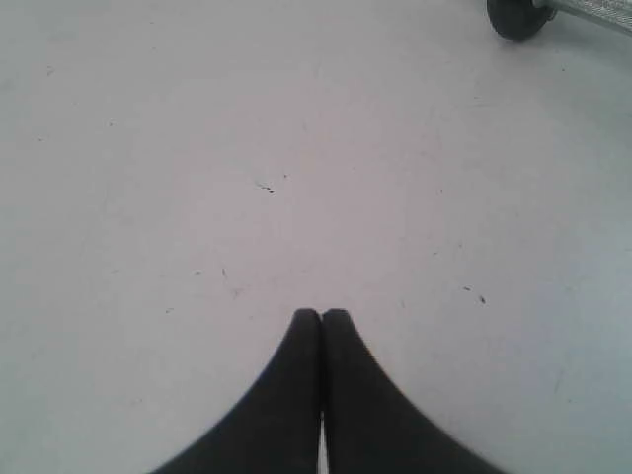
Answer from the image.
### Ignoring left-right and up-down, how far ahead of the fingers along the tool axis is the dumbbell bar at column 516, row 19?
0.336 m

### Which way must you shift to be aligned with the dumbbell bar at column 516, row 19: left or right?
right

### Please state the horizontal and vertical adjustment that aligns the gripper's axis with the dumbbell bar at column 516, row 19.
0.166 m to the right / 0.081 m up

